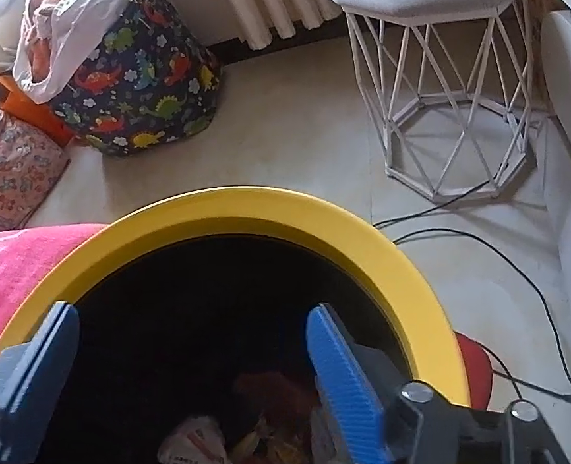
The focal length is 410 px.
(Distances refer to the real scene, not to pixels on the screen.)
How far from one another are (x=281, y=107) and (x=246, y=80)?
0.770ft

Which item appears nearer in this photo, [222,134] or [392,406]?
[392,406]

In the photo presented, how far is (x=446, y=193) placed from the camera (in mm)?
796

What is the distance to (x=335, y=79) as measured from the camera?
115.3cm

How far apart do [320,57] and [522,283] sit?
937 millimetres

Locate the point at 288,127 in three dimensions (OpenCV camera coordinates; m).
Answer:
(0.014, -0.289, 1.108)

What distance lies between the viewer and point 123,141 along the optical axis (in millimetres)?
1188

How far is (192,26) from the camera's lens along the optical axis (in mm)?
1245

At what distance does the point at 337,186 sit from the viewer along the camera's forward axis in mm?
934

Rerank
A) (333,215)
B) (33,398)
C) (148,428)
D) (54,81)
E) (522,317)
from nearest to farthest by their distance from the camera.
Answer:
(33,398), (333,215), (148,428), (522,317), (54,81)

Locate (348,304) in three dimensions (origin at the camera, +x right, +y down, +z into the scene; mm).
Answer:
(34, 38, 211)

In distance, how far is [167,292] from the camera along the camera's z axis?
26.2cm

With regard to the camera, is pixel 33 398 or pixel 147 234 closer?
pixel 33 398

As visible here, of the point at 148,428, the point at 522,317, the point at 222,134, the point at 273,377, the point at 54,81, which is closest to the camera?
the point at 148,428

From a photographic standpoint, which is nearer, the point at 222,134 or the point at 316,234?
the point at 316,234

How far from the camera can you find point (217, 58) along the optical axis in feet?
4.393

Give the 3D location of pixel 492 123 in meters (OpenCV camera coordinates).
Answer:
(0.514, -0.244, 0.863)

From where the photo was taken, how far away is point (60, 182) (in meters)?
1.382

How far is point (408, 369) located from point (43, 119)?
1704 mm

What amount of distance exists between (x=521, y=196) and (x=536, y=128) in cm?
17.4

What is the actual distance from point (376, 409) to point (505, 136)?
0.938m

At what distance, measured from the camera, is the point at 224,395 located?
36.5 centimetres

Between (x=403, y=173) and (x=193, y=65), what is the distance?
72.0 cm
